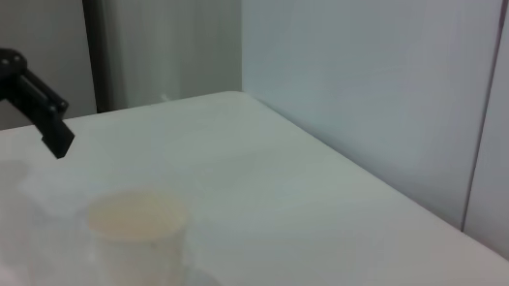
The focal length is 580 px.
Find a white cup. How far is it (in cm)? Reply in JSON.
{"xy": [138, 227], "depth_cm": 44.3}
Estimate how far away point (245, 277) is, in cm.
48.2
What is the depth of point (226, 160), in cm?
67.6
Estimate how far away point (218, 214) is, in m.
0.569
